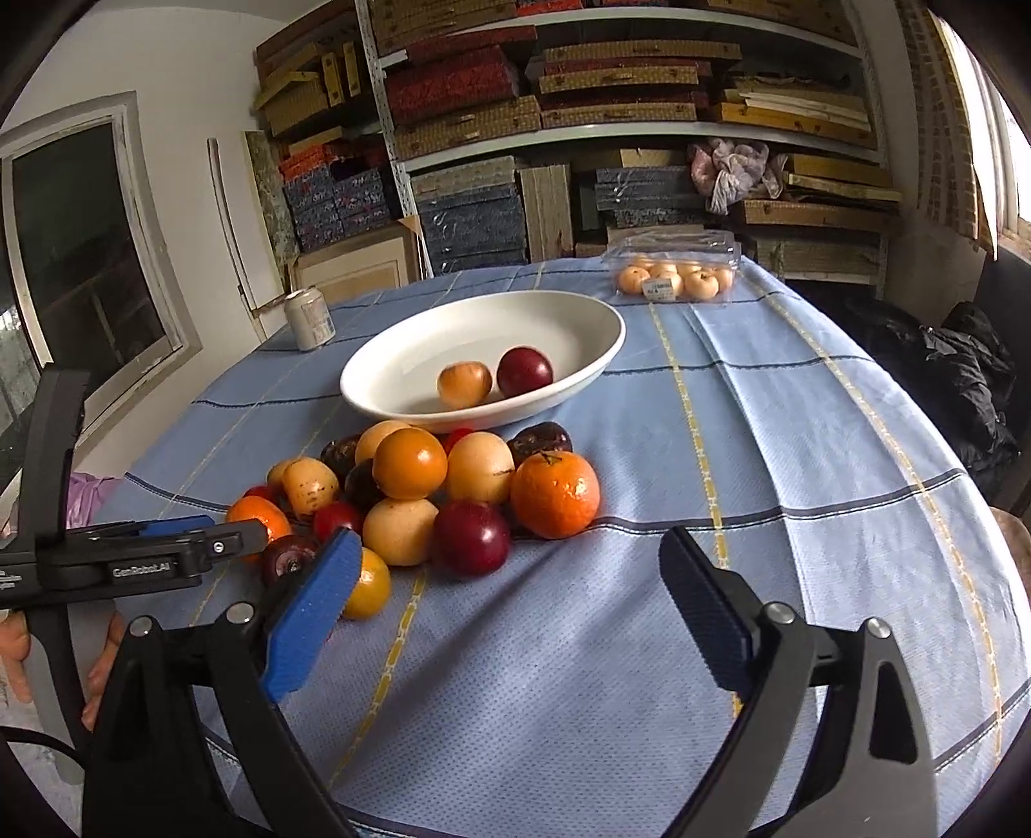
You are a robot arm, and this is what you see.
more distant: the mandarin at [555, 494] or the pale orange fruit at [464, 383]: pale orange fruit
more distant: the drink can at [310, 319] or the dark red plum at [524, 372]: drink can
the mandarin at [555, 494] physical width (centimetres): 4.6
